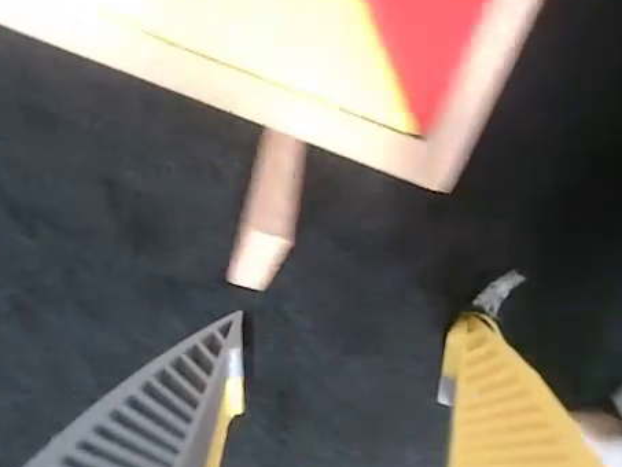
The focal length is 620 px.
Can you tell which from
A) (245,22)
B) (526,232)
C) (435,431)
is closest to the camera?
(245,22)

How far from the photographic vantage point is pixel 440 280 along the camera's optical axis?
0.169m

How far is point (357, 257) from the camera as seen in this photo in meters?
0.168

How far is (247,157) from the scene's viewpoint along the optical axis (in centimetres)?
15.8

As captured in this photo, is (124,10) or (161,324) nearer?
(124,10)

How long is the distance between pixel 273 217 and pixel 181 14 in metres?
0.051

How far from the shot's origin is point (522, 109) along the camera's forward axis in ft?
0.499

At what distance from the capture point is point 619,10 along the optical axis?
145 mm

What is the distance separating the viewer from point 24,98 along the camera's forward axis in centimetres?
15.5

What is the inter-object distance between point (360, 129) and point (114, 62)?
6.0 centimetres

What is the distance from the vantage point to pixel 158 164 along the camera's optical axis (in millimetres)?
160

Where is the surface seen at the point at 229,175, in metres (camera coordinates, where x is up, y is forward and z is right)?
(0.015, 0.160, -0.021)

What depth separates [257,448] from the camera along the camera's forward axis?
192mm

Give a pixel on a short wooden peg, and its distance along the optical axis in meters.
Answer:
(269, 209), 0.146 meters

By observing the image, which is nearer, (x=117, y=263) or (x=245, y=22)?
(x=245, y=22)

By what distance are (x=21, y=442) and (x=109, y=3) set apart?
13.7 cm

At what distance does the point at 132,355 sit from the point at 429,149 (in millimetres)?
103

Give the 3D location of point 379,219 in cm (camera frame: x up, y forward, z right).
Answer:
(0.4, 16.3, 1.8)
